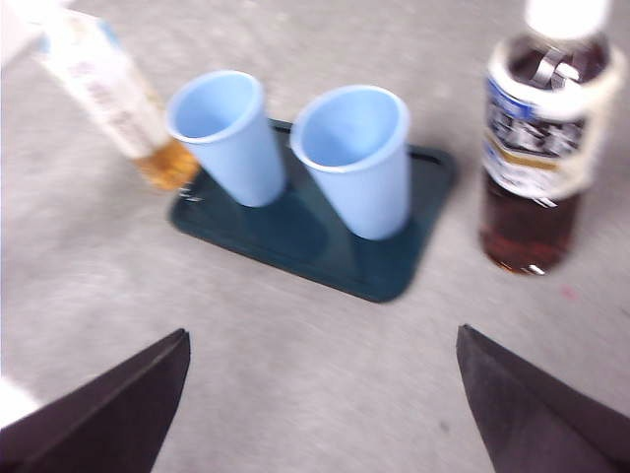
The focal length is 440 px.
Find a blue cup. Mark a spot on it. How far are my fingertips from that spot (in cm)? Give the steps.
Where the fingertips would meet: pixel (326, 341), depth ~ 12.3 cm
Blue cup: pixel (215, 113), depth ~ 41.3 cm
Forward = object depth - fingertip depth = 41.3 - 12.3 = 29.0 cm
Right of the fingertips ~ -10.1 cm
Down from the fingertips ~ -14.2 cm
Distance = sqrt(forward**2 + right**2 + down**2) = sqrt(29.0**2 + (-10.1)**2 + (-14.2)**2) = 33.8 cm
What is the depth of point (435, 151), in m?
0.418
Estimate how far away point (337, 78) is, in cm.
52.6
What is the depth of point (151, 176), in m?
0.481
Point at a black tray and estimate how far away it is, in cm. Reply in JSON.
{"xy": [296, 234], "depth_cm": 41.3}
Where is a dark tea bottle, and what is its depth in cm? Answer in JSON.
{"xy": [554, 76], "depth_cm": 20.4}
